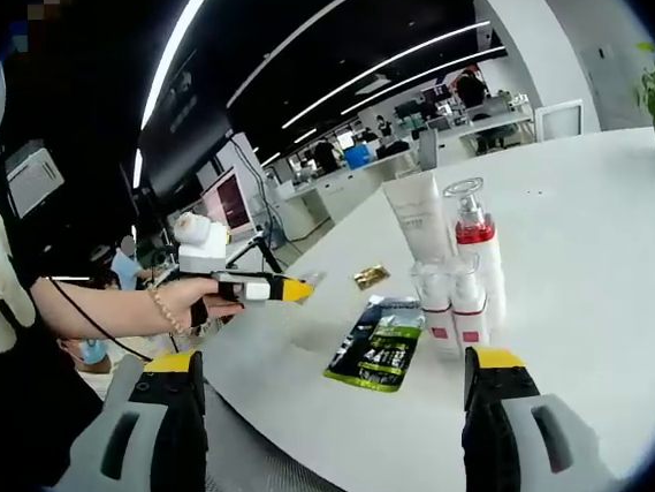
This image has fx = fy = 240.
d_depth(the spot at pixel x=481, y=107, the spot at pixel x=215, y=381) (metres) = 2.27
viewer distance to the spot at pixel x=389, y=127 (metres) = 5.25
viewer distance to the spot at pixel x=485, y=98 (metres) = 2.86
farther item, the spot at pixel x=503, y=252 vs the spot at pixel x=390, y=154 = spot at pixel x=390, y=154
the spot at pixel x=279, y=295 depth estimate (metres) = 0.32
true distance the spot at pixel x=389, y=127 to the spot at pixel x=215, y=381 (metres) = 6.02
